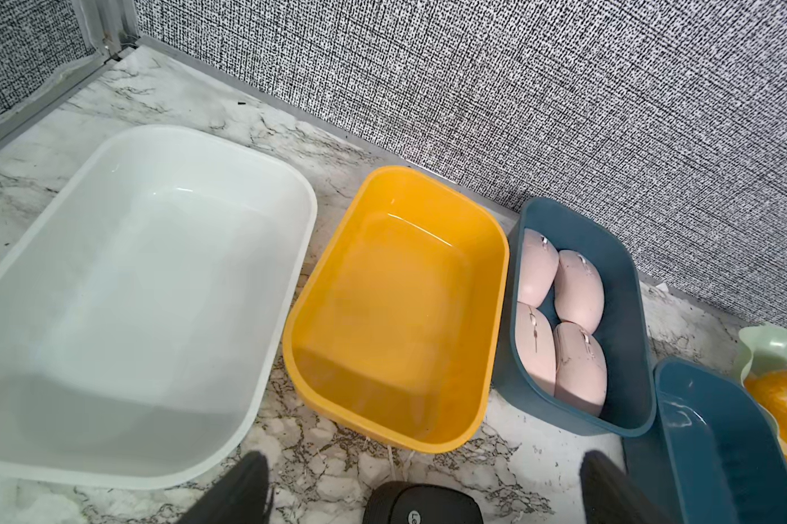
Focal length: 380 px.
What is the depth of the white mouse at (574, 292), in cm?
42.8
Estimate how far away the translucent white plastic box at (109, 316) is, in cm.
24.8
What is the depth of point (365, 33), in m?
0.423
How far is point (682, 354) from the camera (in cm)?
50.1
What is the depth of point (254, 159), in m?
0.334
